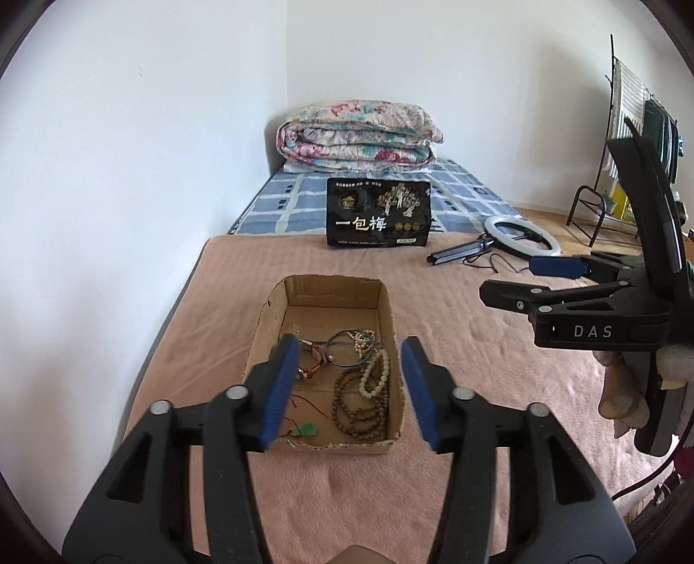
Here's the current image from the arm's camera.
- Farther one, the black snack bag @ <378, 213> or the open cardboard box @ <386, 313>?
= black snack bag
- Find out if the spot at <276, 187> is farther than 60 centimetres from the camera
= yes
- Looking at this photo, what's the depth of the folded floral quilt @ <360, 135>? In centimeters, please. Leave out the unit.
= 105.4
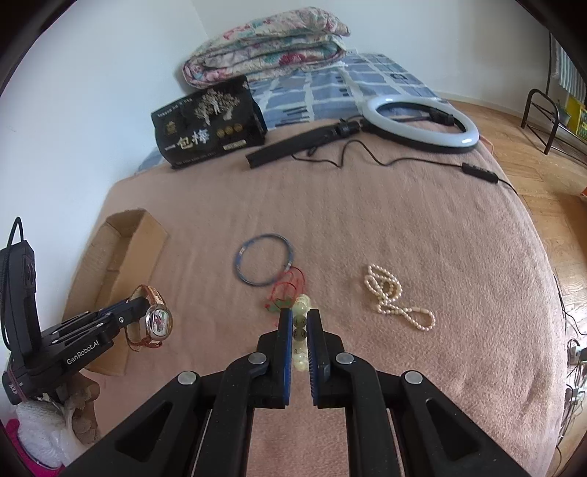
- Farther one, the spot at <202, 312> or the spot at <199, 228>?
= spot at <199, 228>
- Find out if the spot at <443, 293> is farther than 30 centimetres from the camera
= no
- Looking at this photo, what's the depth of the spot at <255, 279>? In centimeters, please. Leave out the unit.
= 25.5
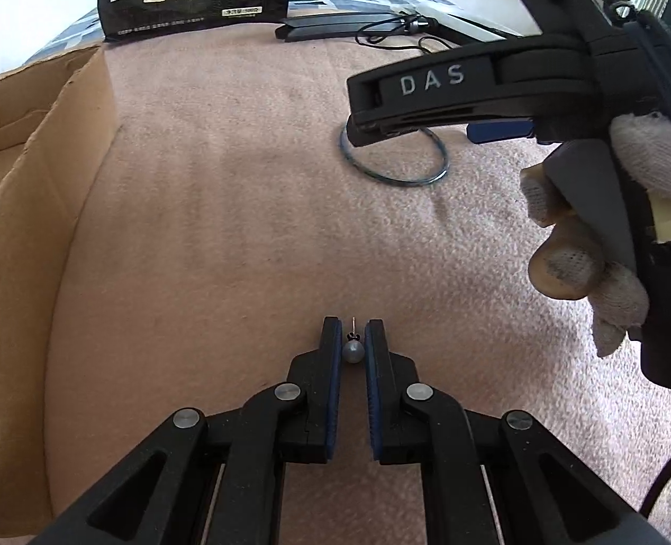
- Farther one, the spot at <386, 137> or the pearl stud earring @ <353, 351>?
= spot at <386, 137>
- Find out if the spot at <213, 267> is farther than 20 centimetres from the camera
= no
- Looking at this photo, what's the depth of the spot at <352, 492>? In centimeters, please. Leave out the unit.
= 9.5
